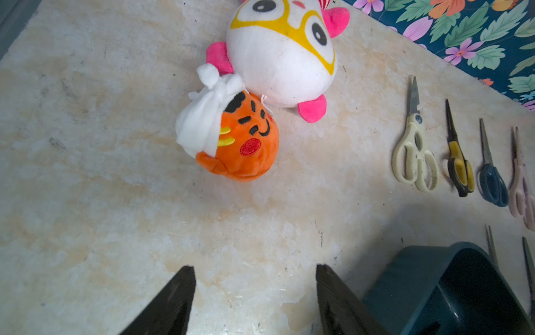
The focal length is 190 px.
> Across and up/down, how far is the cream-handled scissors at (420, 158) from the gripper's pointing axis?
25.3 cm to the right, 3.0 cm down
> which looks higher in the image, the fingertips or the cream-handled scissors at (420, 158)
the cream-handled scissors at (420, 158)
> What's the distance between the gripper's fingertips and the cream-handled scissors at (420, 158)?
32.6 cm
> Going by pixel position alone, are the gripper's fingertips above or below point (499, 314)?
above
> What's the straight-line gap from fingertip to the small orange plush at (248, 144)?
9.4 cm
